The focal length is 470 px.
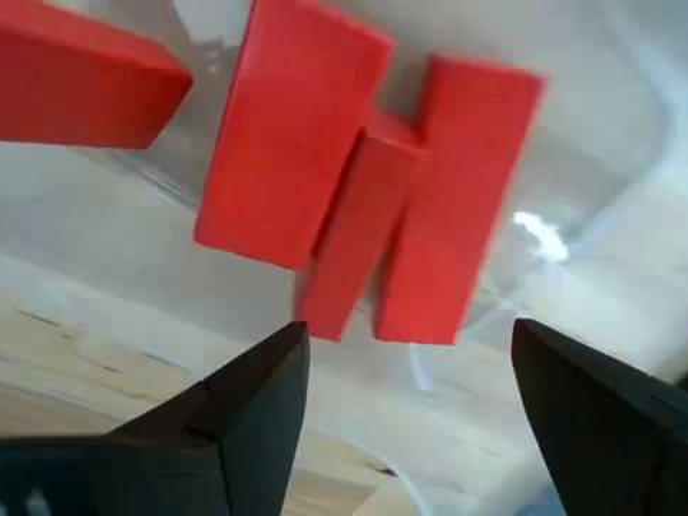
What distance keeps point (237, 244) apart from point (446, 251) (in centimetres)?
5.9

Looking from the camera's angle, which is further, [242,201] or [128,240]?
[128,240]

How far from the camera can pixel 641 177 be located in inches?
6.19

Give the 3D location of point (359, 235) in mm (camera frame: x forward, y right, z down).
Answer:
(122, 4, -6)

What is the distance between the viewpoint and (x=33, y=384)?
0.616 feet

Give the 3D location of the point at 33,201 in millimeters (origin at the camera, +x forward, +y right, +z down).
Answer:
(149, -96, -18)

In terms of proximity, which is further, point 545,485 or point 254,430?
point 545,485

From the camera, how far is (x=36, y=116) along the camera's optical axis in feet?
0.303

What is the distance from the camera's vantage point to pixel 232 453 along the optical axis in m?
0.062

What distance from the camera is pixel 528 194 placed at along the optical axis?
15.8 centimetres

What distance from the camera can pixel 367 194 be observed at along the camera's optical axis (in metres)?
0.117

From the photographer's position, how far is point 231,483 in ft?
0.204

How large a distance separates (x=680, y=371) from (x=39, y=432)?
0.285 metres

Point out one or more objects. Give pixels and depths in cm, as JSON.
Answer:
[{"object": "red blocks", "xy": [357, 215], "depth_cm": 11.9}]

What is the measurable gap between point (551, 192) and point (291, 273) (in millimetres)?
96

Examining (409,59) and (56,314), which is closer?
(409,59)

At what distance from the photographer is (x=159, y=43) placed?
128mm

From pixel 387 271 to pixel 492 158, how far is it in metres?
0.044
